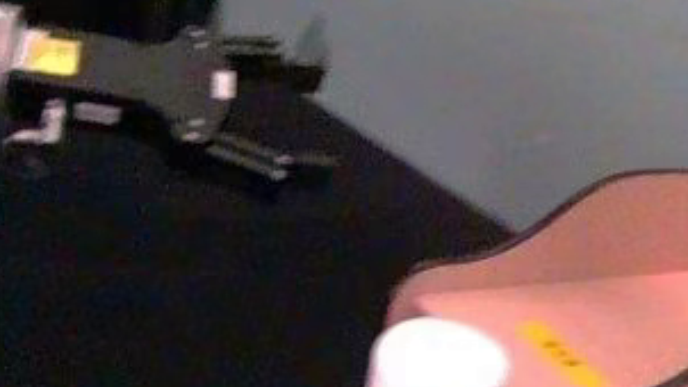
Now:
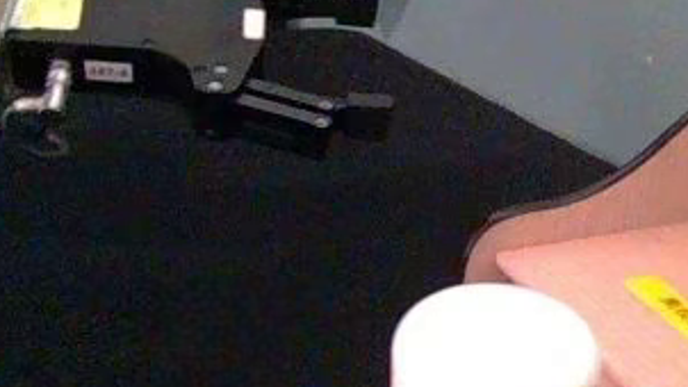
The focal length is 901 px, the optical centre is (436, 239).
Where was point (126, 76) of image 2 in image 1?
[112, 119]
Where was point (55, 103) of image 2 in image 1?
[51, 138]
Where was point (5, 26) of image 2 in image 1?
[13, 66]
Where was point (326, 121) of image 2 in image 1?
[281, 175]
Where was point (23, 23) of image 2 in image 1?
[28, 65]
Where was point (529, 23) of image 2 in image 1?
[437, 95]
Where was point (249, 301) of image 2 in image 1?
[186, 320]
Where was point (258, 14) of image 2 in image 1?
[228, 77]
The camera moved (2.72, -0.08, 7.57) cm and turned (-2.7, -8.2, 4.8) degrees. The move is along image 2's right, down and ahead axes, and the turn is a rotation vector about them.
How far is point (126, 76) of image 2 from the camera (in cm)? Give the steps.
Match in image 1: (112, 119)
Lens distortion: small
Without the rotation = (112, 119) rotated by (2.7, 8.2, -4.8) degrees = (239, 103)
Disparity in x = 239 - 126 = 113 px
Pixels from centre = 239 - 436 = -197 px
Depth = (focal length * move right - pixels from centre * move ahead) / disparity = (901 * 2.72 - (-197) * 7.57) / 113 = (2450.72 - (-1491.29)) / 113 = 3942.01 / 113 = 34.9 cm
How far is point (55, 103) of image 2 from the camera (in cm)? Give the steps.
Match in image 1: (51, 138)
Lens distortion: small
Without the rotation = (51, 138) rotated by (2.7, 8.2, -4.8) degrees = (186, 127)
Disparity in x = 186 - 55 = 131 px
Pixels from centre = 186 - 436 = -250 px
Depth = (focal length * move right - pixels from centre * move ahead) / disparity = (901 * 2.72 - (-250) * 7.57) / 131 = (2450.72 - (-1892.5)) / 131 = 4343.22 / 131 = 33.2 cm
